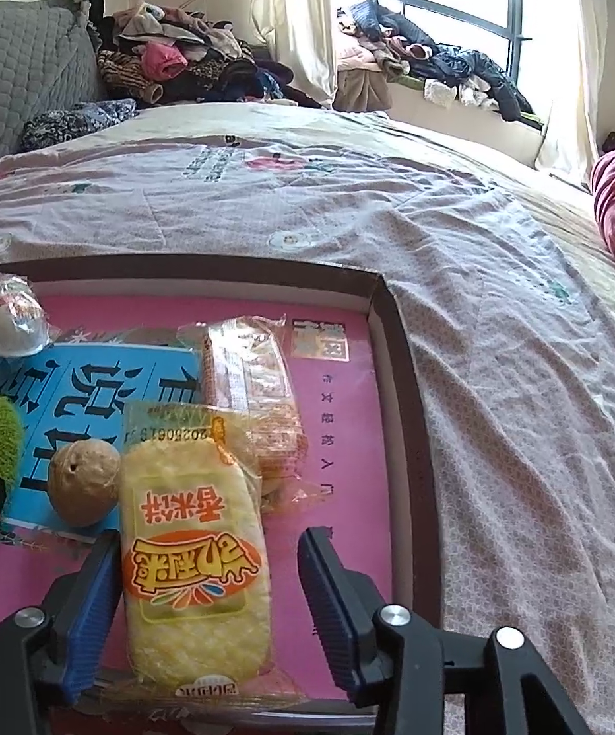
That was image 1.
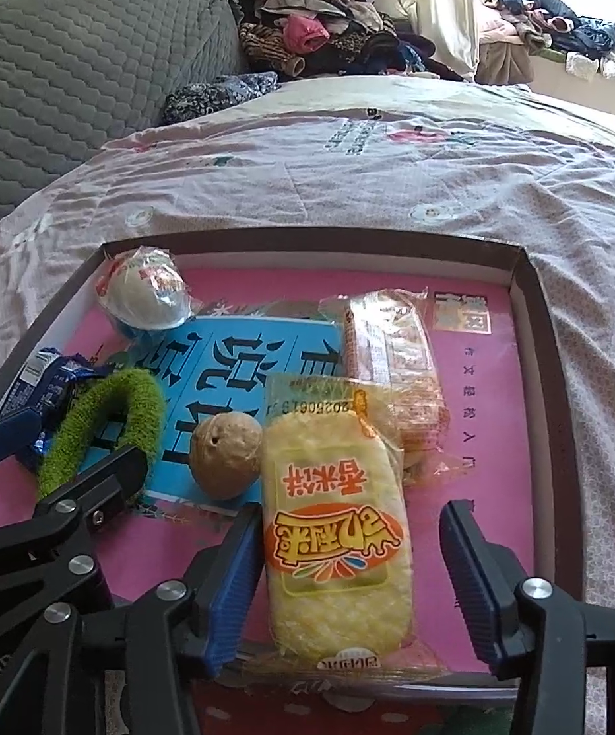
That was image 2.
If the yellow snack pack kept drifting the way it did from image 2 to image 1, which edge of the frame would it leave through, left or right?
left
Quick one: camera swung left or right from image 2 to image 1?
right
